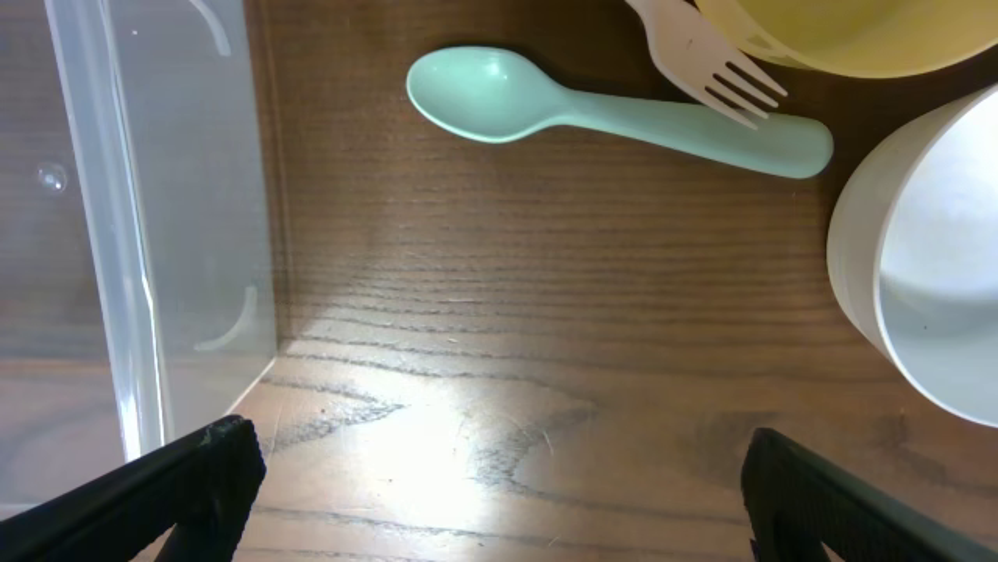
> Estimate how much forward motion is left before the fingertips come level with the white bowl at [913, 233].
12 centimetres
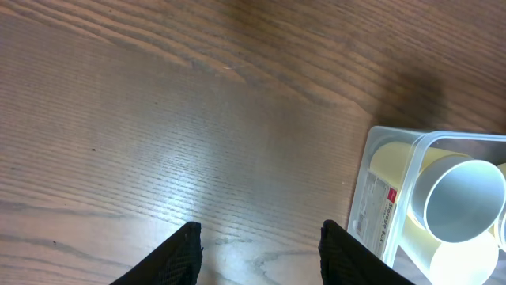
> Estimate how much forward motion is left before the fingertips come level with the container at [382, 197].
13 centimetres
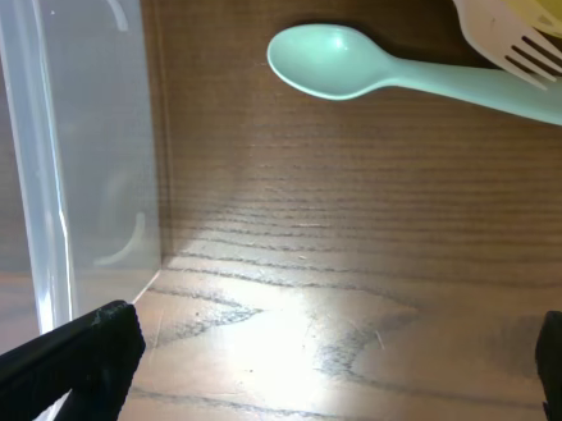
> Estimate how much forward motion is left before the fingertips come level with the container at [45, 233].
12 centimetres
